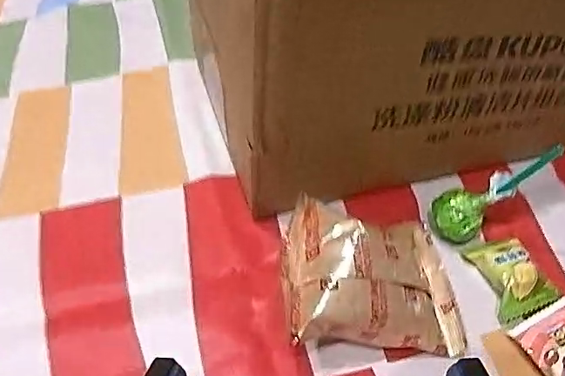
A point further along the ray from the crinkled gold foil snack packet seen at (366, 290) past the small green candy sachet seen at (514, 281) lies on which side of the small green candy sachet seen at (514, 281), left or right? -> right
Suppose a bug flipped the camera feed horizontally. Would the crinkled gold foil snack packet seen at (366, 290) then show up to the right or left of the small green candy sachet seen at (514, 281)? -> right
